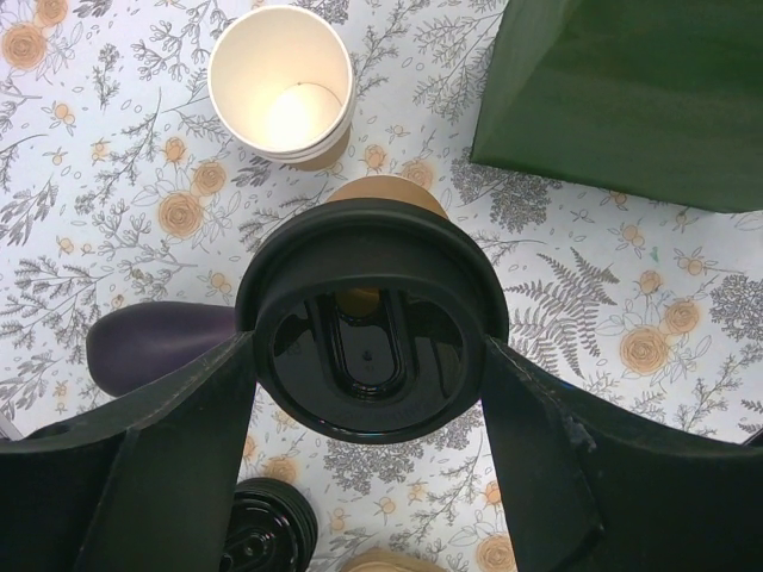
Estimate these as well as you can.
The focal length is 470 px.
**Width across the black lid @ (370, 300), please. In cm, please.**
7.7 centimeters.

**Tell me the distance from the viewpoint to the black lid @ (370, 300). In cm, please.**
14.3 centimeters.

